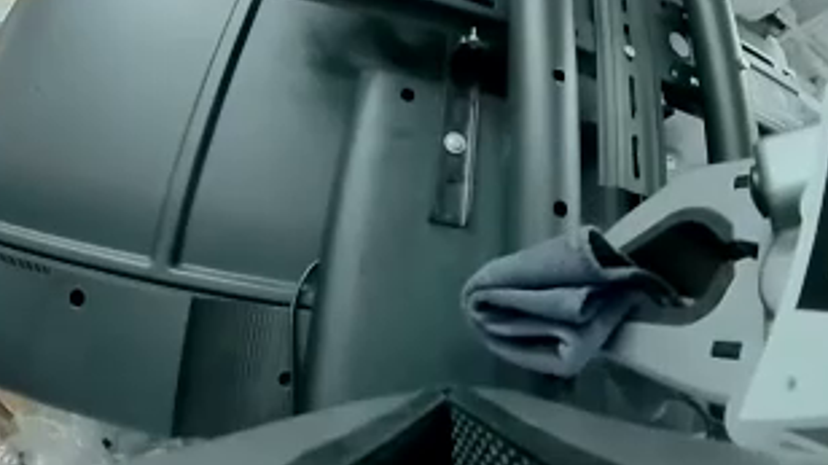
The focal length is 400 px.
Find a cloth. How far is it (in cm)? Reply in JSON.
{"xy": [552, 302], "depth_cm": 15.0}
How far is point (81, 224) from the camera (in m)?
0.262
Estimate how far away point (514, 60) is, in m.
0.275
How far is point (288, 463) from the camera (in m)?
0.069
